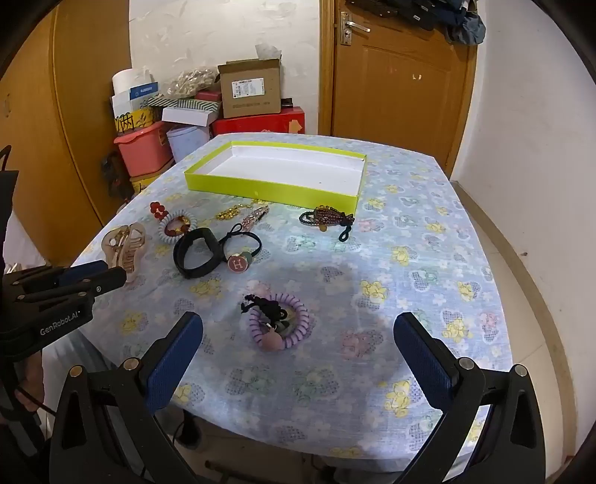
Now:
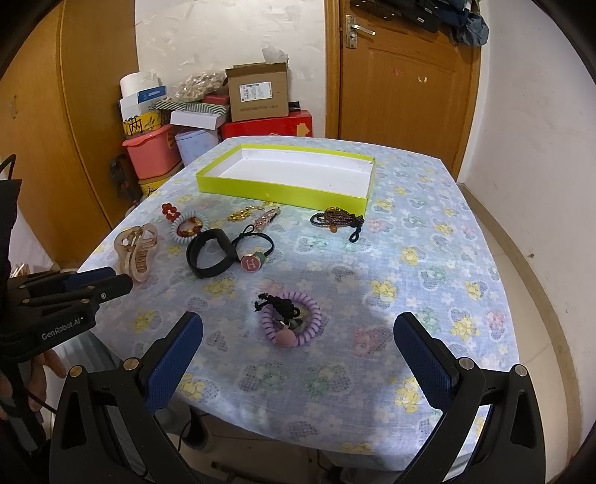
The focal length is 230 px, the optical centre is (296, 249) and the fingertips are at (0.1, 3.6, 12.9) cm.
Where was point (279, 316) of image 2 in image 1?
[265, 318]
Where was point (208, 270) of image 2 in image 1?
[194, 270]
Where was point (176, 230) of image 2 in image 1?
[163, 229]
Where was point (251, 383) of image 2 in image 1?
[237, 387]
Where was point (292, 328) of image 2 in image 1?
[279, 331]
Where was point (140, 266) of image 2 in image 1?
[128, 267]
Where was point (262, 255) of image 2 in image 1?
[250, 255]
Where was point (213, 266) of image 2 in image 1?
[200, 266]
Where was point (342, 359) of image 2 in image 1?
[330, 363]
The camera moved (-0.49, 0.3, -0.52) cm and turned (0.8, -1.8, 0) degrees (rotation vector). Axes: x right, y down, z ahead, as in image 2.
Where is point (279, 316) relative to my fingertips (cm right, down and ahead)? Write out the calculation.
In image 1: (265, 318)
Lens distortion: small
Without the rotation = (265, 318) rotated by (-0.8, 1.8, 0) degrees = (272, 321)
Shift in x = 272 − 279 = -7 px, too small to triangulate
Depth ≈ 18.6 cm
Right of the camera ≈ -1.5 cm
Down from the camera ≈ 5.6 cm
Offset = (right, down, depth) − fingertips = (-1.5, 5.6, 18.6) − (0.1, 3.6, 12.9) = (-1.6, 2.0, 5.7) cm
Between the fingers? no
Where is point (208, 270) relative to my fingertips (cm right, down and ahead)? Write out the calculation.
In image 1: (194, 270)
Lens distortion: small
Without the rotation = (194, 270) rotated by (-0.8, 1.8, 0) degrees = (202, 273)
Shift in x = 202 − 208 = -6 px, too small to triangulate
Depth ≈ 22.4 cm
Right of the camera ≈ -9.2 cm
Down from the camera ≈ 2.2 cm
Offset = (right, down, depth) − fingertips = (-9.2, 2.2, 22.4) − (0.1, 3.6, 12.9) = (-9.3, -1.4, 9.5) cm
Between the fingers? no
